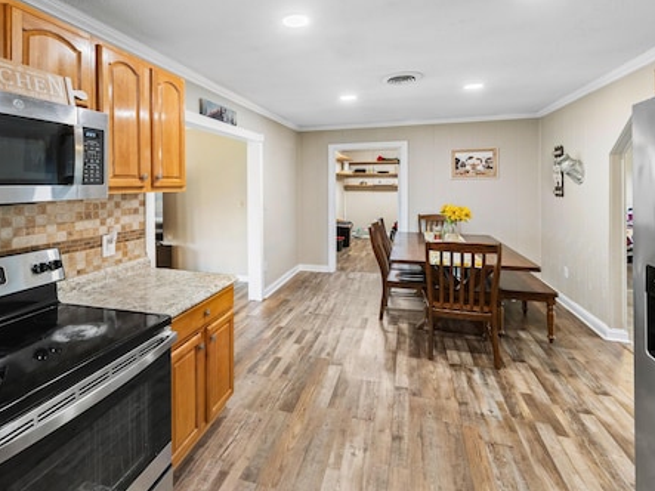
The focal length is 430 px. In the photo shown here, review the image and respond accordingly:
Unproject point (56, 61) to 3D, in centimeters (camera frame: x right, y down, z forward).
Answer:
(-109, -74, 166)

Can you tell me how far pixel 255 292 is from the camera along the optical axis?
18.2 ft

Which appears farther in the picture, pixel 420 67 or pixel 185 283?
pixel 420 67

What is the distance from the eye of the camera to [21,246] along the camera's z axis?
1.82 meters

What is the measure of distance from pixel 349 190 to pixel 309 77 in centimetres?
781

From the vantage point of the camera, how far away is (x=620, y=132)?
13.7ft

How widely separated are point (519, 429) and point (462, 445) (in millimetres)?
431

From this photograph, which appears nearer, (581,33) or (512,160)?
(581,33)

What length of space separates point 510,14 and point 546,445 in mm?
2501

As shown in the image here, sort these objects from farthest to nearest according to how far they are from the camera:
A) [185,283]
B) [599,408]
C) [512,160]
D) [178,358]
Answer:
[512,160] > [599,408] > [185,283] > [178,358]

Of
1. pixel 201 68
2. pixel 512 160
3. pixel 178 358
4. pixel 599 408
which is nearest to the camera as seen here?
pixel 178 358

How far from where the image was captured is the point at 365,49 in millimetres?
3358

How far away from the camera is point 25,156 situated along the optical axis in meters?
1.43

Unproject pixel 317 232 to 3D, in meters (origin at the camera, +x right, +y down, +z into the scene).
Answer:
(-0.21, -0.20, 7.53)

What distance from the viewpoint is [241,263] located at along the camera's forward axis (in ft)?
20.8

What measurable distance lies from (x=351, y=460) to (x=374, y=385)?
94 cm

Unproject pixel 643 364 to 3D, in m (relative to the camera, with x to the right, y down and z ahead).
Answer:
(1.03, 0.40, 1.54)

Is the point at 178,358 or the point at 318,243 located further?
the point at 318,243

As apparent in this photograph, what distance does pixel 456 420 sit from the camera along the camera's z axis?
8.86ft

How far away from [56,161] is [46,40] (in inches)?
19.1

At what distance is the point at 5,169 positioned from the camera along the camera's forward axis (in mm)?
1351

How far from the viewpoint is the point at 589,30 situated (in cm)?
318

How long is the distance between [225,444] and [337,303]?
3260 millimetres
